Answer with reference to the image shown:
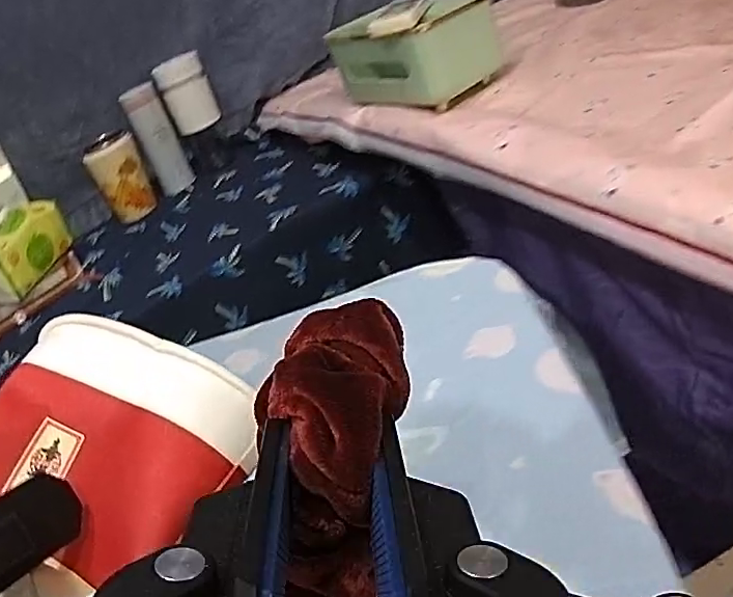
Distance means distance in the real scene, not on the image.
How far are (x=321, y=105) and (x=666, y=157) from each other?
564 mm

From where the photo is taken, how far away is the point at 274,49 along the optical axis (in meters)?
1.053

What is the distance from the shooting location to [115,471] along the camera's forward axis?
0.456 feet

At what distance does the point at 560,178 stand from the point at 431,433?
259 mm

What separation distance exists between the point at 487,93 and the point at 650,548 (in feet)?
1.986

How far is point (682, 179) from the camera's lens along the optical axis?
17.65 inches

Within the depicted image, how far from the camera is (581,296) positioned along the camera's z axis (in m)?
0.808

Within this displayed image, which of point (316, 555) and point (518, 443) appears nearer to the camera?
point (316, 555)

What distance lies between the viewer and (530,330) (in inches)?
17.74

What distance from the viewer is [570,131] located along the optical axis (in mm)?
578

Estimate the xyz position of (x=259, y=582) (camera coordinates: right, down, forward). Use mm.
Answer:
(-13, 36, 75)

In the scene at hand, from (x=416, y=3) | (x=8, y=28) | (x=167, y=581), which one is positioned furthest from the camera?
(x=8, y=28)

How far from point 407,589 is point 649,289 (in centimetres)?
69.1

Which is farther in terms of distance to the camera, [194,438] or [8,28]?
[8,28]

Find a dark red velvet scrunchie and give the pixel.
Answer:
(335, 416)

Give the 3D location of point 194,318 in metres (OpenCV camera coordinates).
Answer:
(-0.209, 0.024, 0.764)

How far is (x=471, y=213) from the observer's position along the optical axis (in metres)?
0.908

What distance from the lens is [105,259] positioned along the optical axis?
0.896 metres
